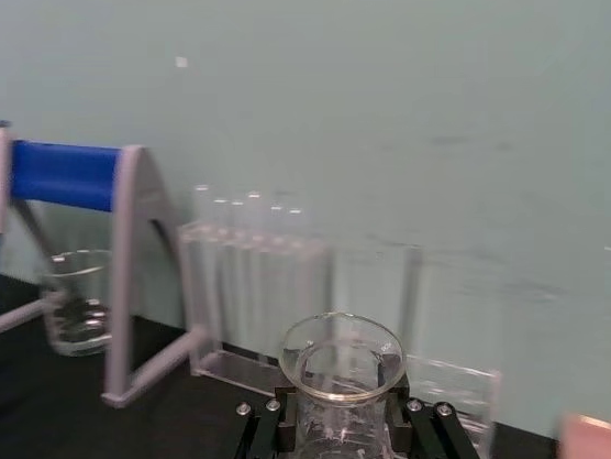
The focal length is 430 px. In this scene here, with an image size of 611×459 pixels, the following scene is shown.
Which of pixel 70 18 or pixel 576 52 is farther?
pixel 70 18

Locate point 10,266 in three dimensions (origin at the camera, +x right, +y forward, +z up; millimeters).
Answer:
(-534, 794, -68)

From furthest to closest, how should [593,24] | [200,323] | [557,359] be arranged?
1. [200,323]
2. [557,359]
3. [593,24]

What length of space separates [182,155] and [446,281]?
1.127 ft

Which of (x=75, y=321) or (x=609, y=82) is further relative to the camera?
(x=75, y=321)

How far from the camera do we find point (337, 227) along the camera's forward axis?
1.518ft

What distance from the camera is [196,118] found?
51.3 cm

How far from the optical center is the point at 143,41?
51.8cm

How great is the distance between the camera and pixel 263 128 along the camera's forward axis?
1.552 feet

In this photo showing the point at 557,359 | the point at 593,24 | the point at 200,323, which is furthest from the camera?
the point at 200,323

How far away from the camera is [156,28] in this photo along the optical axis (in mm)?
504

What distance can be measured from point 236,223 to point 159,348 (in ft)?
0.78

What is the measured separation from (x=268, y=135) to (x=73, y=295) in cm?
31.6

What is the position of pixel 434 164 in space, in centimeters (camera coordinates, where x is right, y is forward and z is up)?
(11.9, 39.6, 6.0)

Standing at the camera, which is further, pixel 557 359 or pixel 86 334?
pixel 86 334

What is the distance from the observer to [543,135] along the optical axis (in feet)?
1.14

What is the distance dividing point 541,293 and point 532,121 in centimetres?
15.3

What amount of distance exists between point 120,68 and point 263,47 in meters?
0.21

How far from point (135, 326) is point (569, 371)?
21.62 inches

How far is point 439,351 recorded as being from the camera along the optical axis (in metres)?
0.45

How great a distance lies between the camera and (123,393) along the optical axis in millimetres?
470

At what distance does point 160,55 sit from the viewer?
512mm

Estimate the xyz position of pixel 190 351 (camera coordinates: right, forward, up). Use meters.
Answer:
(-0.136, 0.516, -0.145)
